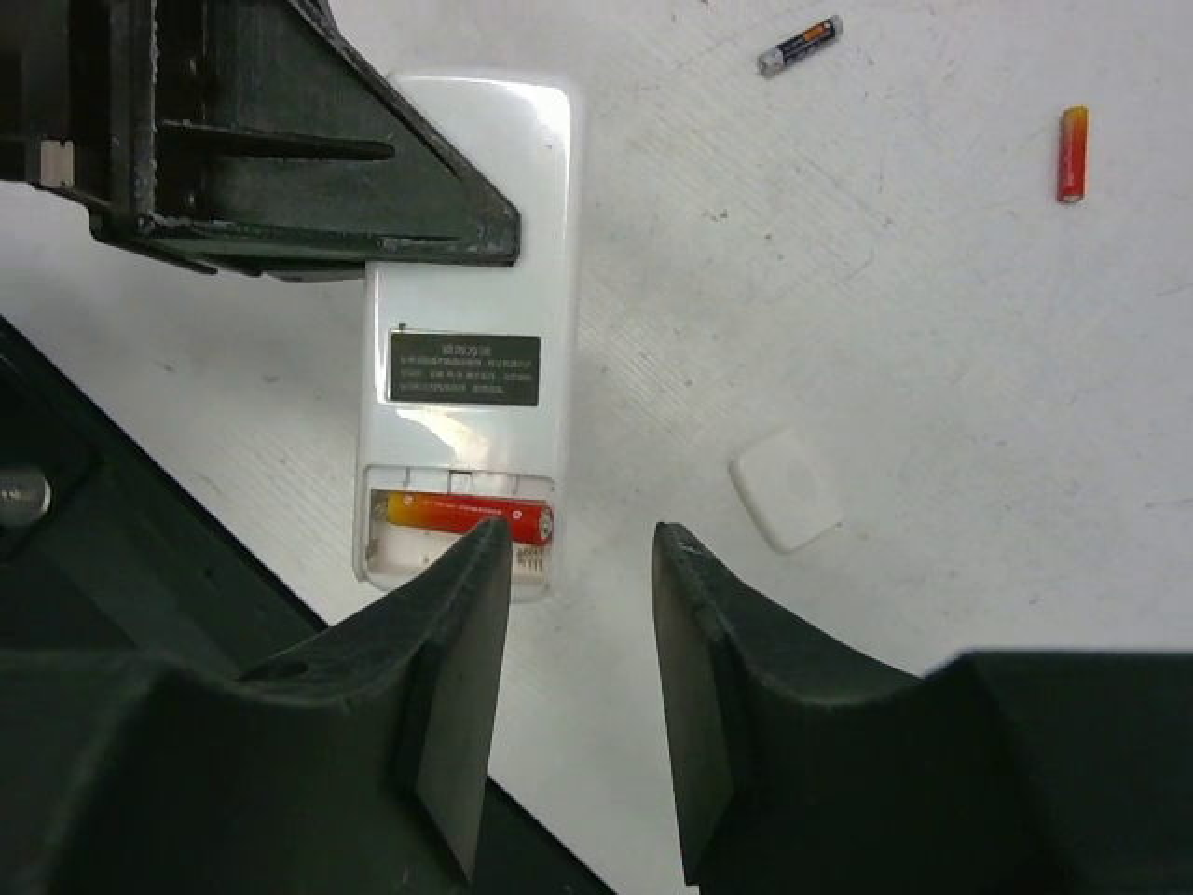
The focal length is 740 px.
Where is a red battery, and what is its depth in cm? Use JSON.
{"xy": [1074, 122], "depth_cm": 34.0}
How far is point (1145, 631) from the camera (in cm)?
32.6
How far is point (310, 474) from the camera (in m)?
0.35
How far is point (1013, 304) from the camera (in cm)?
34.1
